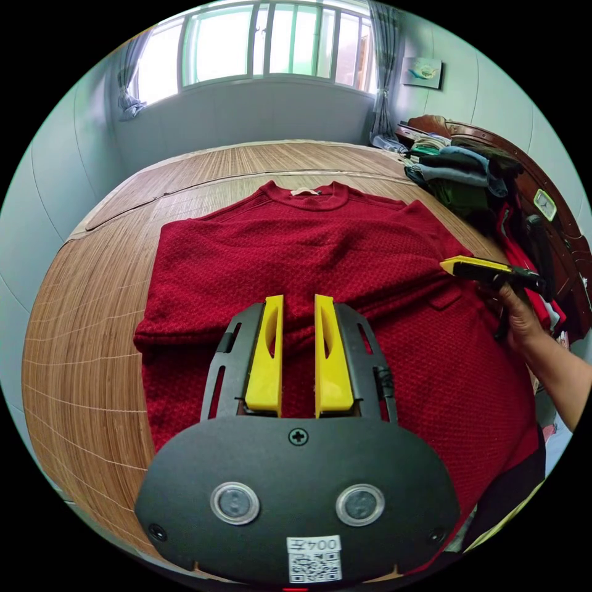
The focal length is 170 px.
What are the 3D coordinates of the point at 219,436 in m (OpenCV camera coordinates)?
(-0.026, 0.045, 0.043)

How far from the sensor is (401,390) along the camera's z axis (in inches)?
5.41

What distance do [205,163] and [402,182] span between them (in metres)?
0.830

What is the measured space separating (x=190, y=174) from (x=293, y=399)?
74.9 centimetres

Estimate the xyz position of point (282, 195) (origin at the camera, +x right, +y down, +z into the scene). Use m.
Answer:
(-0.030, -0.210, 0.309)

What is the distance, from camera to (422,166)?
0.430 metres

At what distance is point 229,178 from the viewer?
403 mm

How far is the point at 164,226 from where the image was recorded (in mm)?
228

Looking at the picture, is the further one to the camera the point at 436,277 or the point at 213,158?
the point at 213,158

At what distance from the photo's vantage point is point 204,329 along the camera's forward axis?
0.146 m

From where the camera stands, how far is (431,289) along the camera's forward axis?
0.197m

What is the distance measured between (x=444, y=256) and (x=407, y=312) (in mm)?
175

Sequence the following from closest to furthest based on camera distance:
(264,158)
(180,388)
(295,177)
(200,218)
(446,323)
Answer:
(180,388), (446,323), (200,218), (295,177), (264,158)

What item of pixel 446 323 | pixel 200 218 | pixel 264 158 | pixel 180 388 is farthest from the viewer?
pixel 264 158

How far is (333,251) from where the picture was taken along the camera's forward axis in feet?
0.674

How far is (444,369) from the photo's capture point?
14.7 centimetres

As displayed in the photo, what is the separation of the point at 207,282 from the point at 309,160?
0.661 metres

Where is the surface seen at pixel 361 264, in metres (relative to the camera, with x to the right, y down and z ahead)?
(0.077, -0.044, 0.201)

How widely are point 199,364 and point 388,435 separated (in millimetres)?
160

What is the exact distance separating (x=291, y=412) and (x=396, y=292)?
0.169 metres

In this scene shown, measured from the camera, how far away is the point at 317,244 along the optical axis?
21.4 cm

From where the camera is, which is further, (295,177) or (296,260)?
(295,177)

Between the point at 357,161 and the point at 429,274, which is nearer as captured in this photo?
the point at 429,274
